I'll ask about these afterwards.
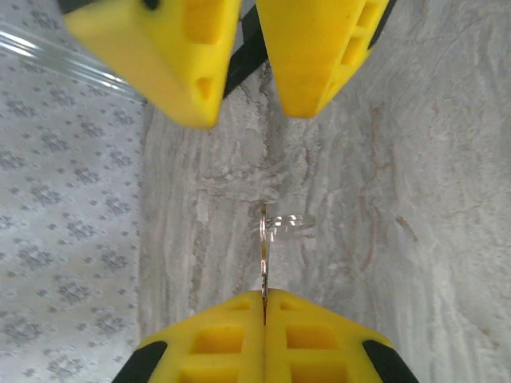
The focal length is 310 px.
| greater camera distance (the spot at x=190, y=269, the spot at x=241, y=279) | the spot at x=190, y=269 |
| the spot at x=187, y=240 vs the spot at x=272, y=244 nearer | the spot at x=272, y=244 |
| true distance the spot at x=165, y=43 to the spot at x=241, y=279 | 32.7 cm |
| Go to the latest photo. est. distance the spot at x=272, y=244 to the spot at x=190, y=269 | 16.9 cm |
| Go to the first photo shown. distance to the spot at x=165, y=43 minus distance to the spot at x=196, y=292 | -36.6 cm |
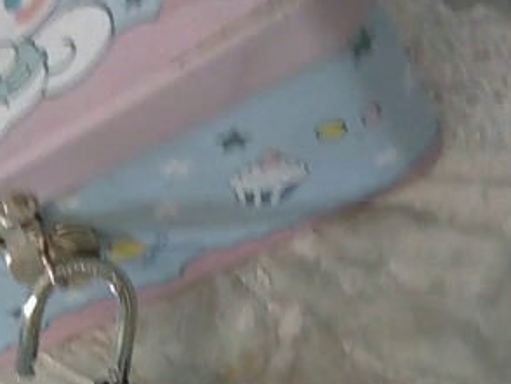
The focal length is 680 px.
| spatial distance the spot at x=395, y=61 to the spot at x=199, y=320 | 8.3 cm |
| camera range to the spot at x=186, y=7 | 11.6 cm |
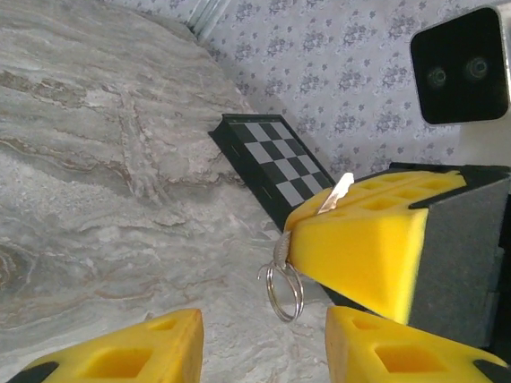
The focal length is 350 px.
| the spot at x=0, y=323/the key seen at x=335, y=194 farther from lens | the spot at x=0, y=323 |
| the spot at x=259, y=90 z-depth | 82.1 cm |
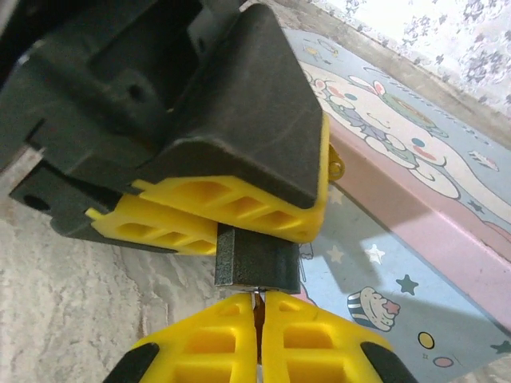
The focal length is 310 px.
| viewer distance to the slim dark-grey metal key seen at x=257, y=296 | 8.8 cm |
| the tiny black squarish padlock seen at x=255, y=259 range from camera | 8.7 cm |
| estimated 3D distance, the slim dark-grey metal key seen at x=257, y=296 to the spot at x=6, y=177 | 15.3 cm |
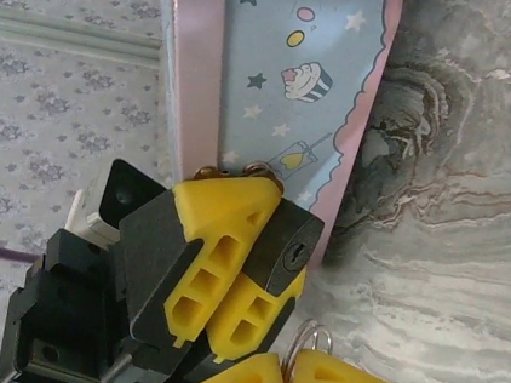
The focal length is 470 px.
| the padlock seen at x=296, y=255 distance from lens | 17.1 cm |
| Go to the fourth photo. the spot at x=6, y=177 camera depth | 16.0 cm |
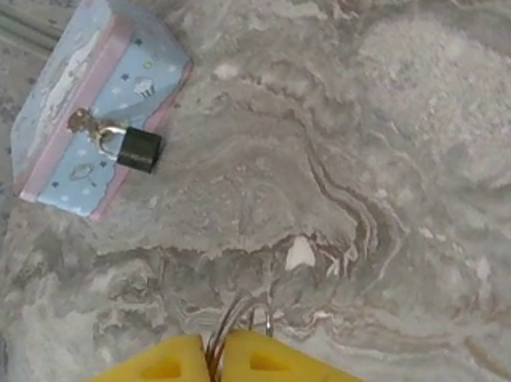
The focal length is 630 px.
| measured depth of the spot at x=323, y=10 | 38.6 cm |
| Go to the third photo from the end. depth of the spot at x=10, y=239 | 14.0 cm |
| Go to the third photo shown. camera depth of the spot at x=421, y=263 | 9.9 cm |
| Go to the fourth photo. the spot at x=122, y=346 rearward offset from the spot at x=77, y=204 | 5.8 cm |
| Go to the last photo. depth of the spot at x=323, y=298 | 30.9 cm |
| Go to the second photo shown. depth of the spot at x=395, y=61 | 13.2 cm |
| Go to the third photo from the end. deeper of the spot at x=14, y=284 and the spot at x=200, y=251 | the spot at x=14, y=284 |
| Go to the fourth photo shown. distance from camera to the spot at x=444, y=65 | 48.7 cm |
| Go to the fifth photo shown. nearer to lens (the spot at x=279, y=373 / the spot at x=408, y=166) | the spot at x=279, y=373 |
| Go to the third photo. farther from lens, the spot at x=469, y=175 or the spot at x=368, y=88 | the spot at x=368, y=88 |
